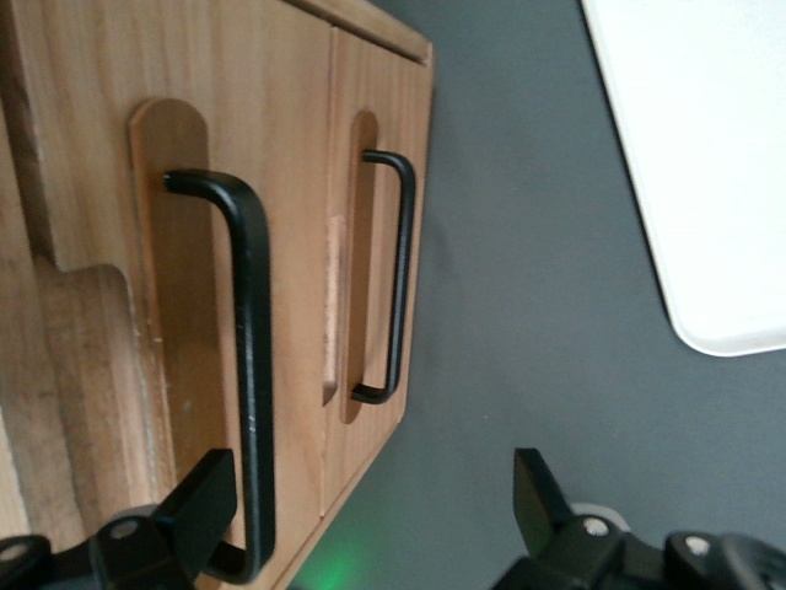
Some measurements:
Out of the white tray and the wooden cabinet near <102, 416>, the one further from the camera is the white tray.
